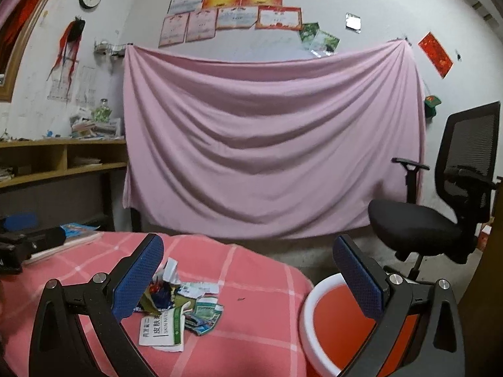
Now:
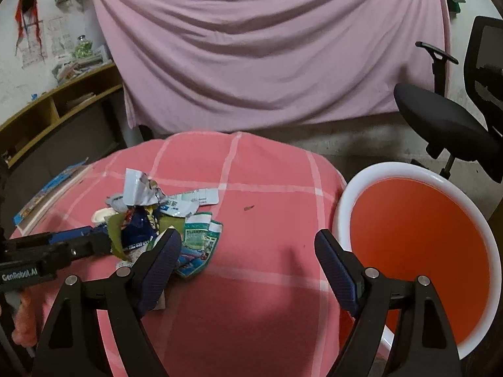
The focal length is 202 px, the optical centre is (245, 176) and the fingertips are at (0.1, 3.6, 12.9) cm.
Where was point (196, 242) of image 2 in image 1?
[205, 314]
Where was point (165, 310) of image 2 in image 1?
[182, 352]
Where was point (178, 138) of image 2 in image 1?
[186, 240]
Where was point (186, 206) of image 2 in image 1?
[195, 291]
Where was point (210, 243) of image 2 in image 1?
[215, 316]
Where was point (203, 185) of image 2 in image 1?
[206, 279]
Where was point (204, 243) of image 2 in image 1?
[212, 316]
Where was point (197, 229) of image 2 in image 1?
[206, 306]
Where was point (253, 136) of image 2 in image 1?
[244, 249]
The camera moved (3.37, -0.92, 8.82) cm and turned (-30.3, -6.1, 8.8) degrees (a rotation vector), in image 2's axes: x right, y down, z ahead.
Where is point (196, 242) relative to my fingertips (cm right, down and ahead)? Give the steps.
Match in image 1: (205, 314)
Lens distortion: too large to triangulate
Estimated depth: about 15.1 cm
Right of the camera: about -3.9 cm
Down from the camera: about 5.3 cm
From the fingertips = (right, down, depth) - fingertips = (-3.9, 5.3, 15.1) - (0.1, 3.6, 12.9) = (-4.0, 1.7, 2.2) cm
Would closing now pinch that exact spot? no
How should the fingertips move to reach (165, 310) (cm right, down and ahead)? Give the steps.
Match in image 1: (182, 352)
Lens distortion: too large to triangulate
Estimated depth: about 11.1 cm
Right of the camera: about -5.6 cm
Down from the camera: about 9.5 cm
From the fingertips = (right, down, depth) - fingertips = (-5.6, 9.5, 11.1) - (0.1, 3.6, 12.9) = (-5.7, 5.9, -1.8) cm
Would closing now pinch that exact spot? no
